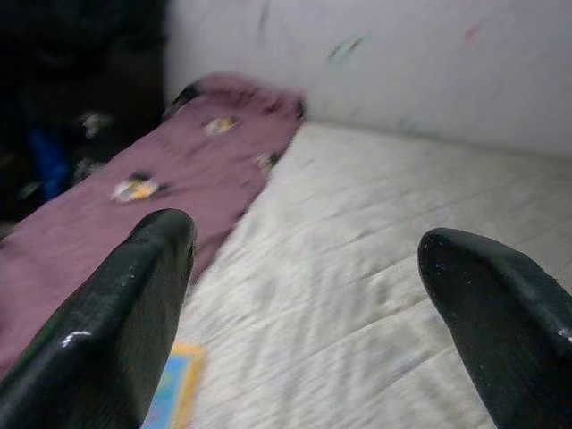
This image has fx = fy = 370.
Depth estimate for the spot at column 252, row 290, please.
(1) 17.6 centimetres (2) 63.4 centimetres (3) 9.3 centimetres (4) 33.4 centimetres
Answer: (2)
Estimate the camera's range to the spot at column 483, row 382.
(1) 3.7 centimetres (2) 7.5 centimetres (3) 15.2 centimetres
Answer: (2)
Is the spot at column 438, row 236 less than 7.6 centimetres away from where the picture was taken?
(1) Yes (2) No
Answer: (2)
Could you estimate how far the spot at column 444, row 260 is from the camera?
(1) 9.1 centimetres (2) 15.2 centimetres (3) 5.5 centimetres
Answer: (1)
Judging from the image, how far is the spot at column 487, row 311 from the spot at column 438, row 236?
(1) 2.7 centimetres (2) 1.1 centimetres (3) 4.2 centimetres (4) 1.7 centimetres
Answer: (1)
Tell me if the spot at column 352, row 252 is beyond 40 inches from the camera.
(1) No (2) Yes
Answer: (1)
